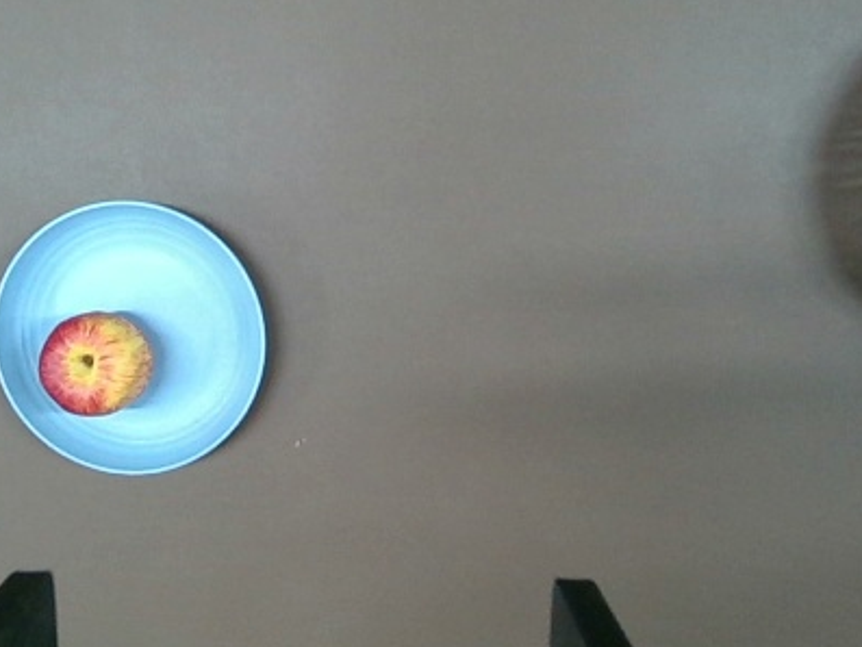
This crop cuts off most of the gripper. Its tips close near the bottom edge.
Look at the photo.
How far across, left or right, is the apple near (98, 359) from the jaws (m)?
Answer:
Left: 0.166 m.
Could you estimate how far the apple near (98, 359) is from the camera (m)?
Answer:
Approx. 0.569 m.
